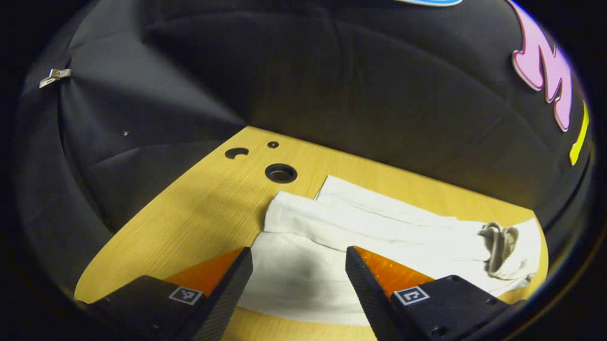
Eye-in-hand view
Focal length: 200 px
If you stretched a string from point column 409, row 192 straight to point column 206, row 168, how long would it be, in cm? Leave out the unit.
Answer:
36.7
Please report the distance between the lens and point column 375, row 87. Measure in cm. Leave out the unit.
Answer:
26.1
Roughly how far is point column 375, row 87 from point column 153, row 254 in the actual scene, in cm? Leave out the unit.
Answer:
39.3
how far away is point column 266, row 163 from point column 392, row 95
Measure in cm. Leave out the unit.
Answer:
24.9
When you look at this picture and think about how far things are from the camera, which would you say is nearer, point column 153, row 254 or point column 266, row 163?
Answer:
point column 153, row 254
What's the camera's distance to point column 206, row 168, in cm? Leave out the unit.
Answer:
29.9
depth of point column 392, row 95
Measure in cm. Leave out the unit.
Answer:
26.1
